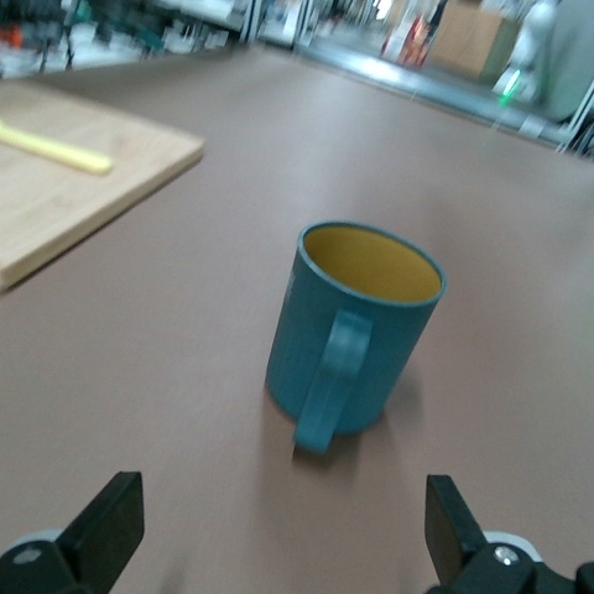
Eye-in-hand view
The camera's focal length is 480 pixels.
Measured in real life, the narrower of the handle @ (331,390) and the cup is the handle.
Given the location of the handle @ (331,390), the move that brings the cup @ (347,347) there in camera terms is 0.7 cm left, 2.1 cm down and 1.0 cm forward.
